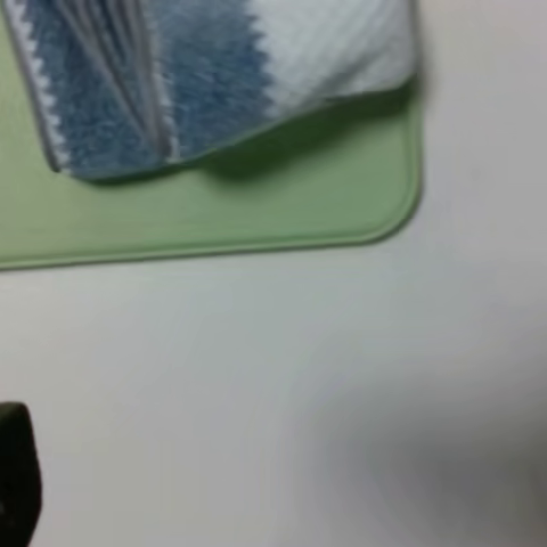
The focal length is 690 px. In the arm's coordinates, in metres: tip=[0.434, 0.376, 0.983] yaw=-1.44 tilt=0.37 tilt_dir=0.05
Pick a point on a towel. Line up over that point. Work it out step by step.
Towel: at (144, 86)
Where the gripper would land: (285, 316)
Gap right in the image ≈ -0.063 m
Gap up in the image ≈ 0.111 m
Image right, in the arm's axes = (cos(yaw), sin(yaw)) = (cos(-1.44), sin(-1.44)) = (0.130, -0.991)
Image up, in the arm's axes = (-sin(yaw), cos(yaw)) = (0.991, 0.130)
Move = gap right · image right + gap up · image up = -0.063 · (0.130, -0.991) + 0.111 · (0.991, 0.130) = (0.102, 0.077) m
Goal = tip + move = (0.434, 0.376) + (0.102, 0.077) = (0.536, 0.453) m
Distance to move = √(0.102² + 0.077²) = 0.128 m
Lined up before moving (within 0.02 m)? 0.128 ≥ 0.02, so no
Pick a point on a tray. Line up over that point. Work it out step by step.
Tray: at (331, 179)
Where the gripper would land: (285, 316)
Gap right in the image ≈ 0.026 m
Gap up in the image ≈ 0.074 m
Image right, in the arm's axes = (cos(yaw), sin(yaw)) = (cos(-1.44), sin(-1.44)) = (0.130, -0.991)
Image up, in the arm's axes = (-sin(yaw), cos(yaw)) = (0.991, 0.130)
Move = gap right · image right + gap up · image up = 0.026 · (0.130, -0.991) + 0.074 · (0.991, 0.130) = (0.077, -0.016) m
Goal = tip + move = (0.434, 0.376) + (0.077, -0.016) = (0.511, 0.360) m
Distance to move = √(0.077² + (-0.016)²) = 0.079 m
Lined up before moving (within 0.02 m)? 0.079 ≥ 0.02, so no
